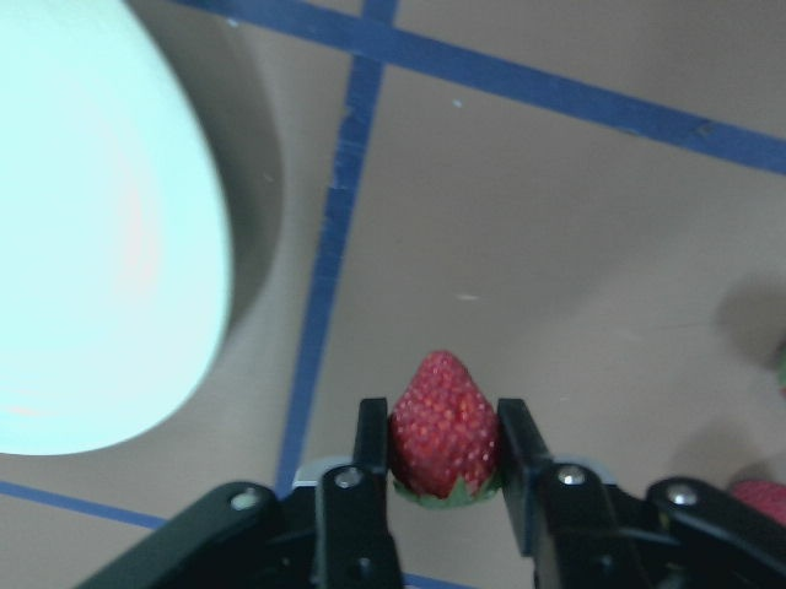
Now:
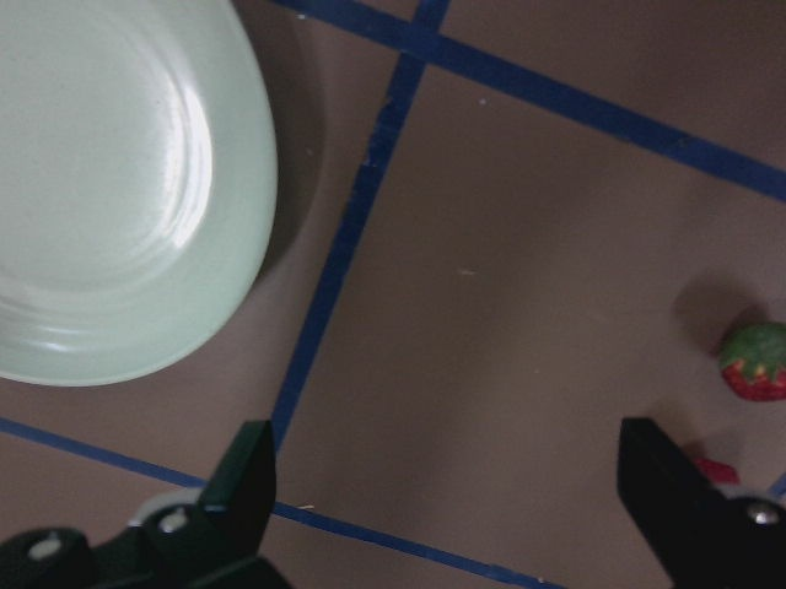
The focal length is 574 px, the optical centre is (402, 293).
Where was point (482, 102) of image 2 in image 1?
[456, 102]
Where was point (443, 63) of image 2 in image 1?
[406, 62]
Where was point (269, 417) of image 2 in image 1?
[272, 464]
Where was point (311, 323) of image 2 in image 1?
[300, 364]
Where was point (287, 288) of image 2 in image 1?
[269, 329]
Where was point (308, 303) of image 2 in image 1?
[294, 343]
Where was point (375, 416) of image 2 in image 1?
hidden
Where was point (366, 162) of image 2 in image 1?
[334, 184]
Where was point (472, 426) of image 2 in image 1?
hidden
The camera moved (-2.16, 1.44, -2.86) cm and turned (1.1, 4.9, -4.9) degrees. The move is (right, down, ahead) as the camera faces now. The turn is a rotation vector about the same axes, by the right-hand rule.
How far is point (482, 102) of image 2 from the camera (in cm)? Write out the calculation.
Match in image 1: (456, 102)
Lens distortion: small
Corrected for the turn = (456, 102) rotated by (-1.1, -4.9, 4.9) degrees = (422, 118)
Parallax in x = 422 - 482 = -60 px
Pixels from centre = 422 - 402 = 20 px
Depth = (focal length * move right - pixels from centre * move ahead) / parallax = (574 * (-2.16) - 20 * (-2.86)) / (-60) = (-1239.84 - (-57.2)) / (-60) = -1182.64 / (-60) = 19.7 cm
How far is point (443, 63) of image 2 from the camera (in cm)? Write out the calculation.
Match in image 1: (406, 62)
Lens distortion: small
Corrected for the turn = (406, 62) rotated by (-1.1, -4.9, 4.9) degrees = (376, 73)
Parallax in x = 376 - 443 = -67 px
Pixels from centre = 376 - 402 = -26 px
Depth = (focal length * move right - pixels from centre * move ahead) / parallax = (574 * (-2.16) - (-26) * (-2.86)) / (-67) = (-1239.84 - 74.36) / (-67) = -1314.2 / (-67) = 19.6 cm
